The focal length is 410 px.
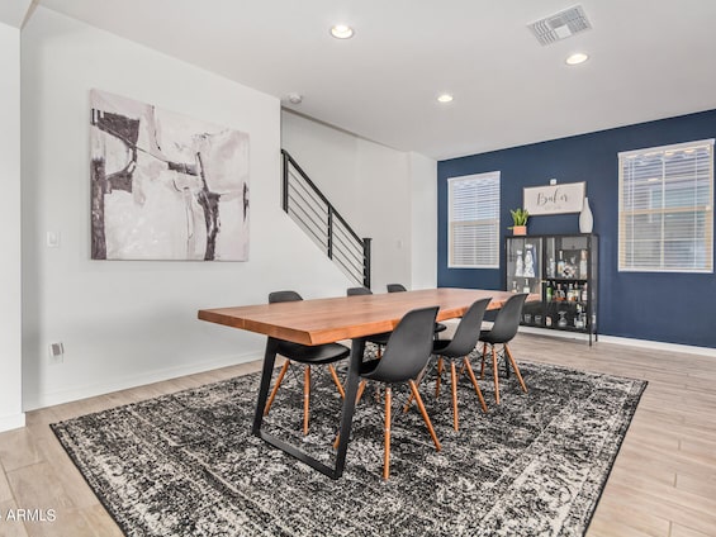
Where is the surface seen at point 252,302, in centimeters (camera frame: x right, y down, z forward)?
(-105, 34, 419)

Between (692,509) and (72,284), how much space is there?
12.7 feet

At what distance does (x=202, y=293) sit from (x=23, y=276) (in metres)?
1.27

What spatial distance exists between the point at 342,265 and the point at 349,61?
9.99ft

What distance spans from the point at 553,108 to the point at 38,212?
478cm

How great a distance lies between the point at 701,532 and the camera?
1.56 metres

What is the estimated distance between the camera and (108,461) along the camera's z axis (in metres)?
2.14

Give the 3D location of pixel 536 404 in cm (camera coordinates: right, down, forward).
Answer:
(128, 97, 290)

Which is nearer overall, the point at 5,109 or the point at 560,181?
the point at 5,109

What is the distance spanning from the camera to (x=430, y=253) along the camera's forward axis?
22.5ft

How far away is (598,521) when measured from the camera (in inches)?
64.5

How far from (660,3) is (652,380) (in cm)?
291

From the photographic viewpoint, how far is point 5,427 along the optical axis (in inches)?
101

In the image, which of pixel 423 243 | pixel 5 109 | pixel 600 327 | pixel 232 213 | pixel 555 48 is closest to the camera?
pixel 5 109

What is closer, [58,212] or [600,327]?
[58,212]

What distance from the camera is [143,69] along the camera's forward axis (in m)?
3.40

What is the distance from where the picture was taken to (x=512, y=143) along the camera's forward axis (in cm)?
584

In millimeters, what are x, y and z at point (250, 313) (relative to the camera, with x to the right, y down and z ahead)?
(-590, 248, 2300)

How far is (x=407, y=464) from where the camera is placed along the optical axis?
207 cm

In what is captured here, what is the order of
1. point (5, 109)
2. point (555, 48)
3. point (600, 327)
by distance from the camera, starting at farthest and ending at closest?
point (600, 327), point (555, 48), point (5, 109)

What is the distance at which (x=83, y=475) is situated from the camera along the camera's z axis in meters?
2.02

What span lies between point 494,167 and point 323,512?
5.67 m

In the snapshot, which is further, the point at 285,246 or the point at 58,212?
the point at 285,246
